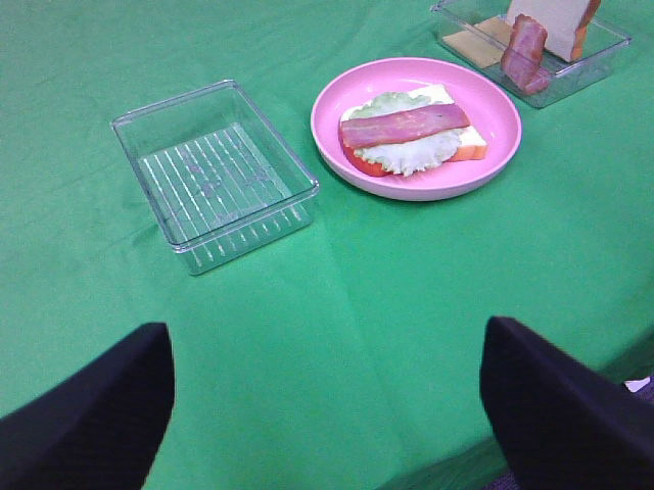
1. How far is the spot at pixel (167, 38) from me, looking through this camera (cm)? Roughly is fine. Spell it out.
Sixty-eight centimetres.
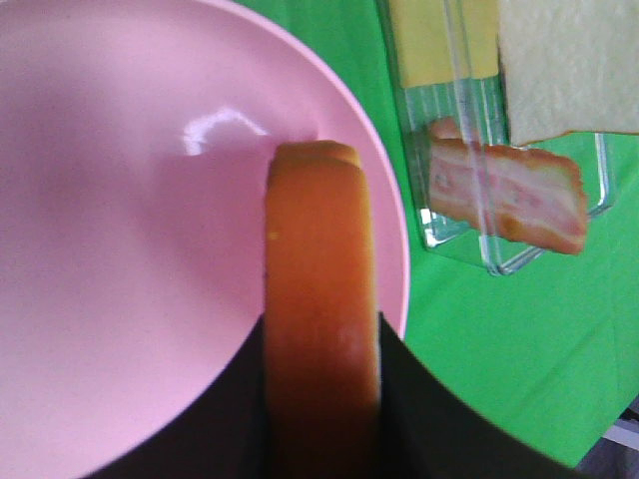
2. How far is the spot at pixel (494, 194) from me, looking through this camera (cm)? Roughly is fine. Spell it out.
Twenty-three centimetres.
